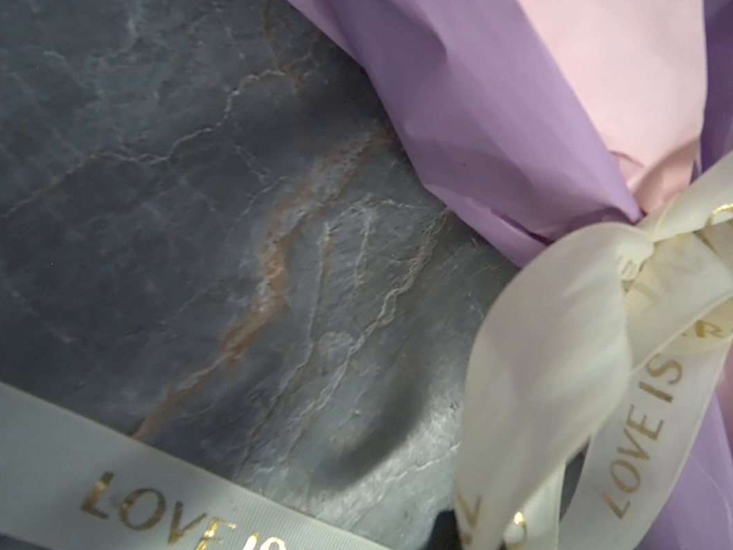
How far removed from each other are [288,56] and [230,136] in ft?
0.090

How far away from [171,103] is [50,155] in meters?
0.028

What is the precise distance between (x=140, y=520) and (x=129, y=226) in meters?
0.067

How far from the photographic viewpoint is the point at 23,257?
0.119 metres

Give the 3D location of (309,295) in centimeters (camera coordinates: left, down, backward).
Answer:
(1.5, 0.6, -14.0)

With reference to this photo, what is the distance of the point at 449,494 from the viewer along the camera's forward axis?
0.512 ft

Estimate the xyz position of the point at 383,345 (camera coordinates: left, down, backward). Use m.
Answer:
(-0.007, 0.020, -0.147)

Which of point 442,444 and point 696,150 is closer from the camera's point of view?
point 696,150

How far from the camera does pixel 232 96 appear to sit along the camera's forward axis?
132 millimetres

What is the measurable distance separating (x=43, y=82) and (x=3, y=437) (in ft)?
0.242

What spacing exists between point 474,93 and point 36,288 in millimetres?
104

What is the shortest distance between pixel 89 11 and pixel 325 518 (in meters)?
0.136

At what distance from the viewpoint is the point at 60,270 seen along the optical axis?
12.1 centimetres

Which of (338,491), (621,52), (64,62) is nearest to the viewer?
(621,52)

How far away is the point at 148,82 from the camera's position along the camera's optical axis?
0.126m

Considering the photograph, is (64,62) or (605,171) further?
(64,62)

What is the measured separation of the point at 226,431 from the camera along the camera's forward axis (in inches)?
5.25

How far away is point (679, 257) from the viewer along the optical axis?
9.6 centimetres

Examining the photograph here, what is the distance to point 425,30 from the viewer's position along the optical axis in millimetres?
84

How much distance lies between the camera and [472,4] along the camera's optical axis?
0.077m

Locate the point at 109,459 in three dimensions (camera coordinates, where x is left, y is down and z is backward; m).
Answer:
(0.059, 0.041, -0.125)

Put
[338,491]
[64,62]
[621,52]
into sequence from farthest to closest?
[338,491], [64,62], [621,52]
